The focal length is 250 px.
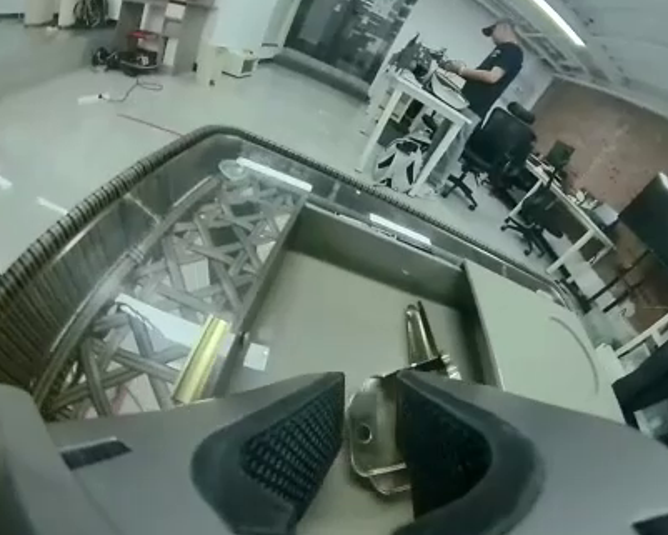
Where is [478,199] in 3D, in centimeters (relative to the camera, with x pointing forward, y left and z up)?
(284.1, -186.4, 87.7)

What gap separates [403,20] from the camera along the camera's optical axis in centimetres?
312.6

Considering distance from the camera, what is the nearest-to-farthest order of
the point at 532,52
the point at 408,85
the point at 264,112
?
1. the point at 408,85
2. the point at 264,112
3. the point at 532,52

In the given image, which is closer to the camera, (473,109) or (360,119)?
(473,109)

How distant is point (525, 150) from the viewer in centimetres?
252.8

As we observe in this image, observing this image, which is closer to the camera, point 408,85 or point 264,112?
point 408,85

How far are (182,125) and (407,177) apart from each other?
5.493 feet

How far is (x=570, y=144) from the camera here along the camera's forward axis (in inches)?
102.67

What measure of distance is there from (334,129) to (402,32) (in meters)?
3.038

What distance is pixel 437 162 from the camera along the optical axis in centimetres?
179.7

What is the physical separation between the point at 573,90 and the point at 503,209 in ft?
9.078

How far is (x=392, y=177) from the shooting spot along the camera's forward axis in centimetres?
183.3

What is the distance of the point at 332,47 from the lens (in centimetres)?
366.3

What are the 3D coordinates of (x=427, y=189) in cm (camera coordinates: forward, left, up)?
(198.4, -78.9, 67.1)

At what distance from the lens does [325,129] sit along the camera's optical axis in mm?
2340

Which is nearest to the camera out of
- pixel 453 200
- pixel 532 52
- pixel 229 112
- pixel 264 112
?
pixel 229 112

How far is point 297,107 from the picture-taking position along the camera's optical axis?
2.475 meters

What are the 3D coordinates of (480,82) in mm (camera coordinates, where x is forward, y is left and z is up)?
(1347, -1026, 1340)

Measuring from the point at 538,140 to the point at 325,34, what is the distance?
435.9 centimetres

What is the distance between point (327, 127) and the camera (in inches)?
94.40

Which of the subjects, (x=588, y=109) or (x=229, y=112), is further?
(x=588, y=109)

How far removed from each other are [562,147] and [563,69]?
6.833 feet

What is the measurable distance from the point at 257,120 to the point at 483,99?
182.8 cm
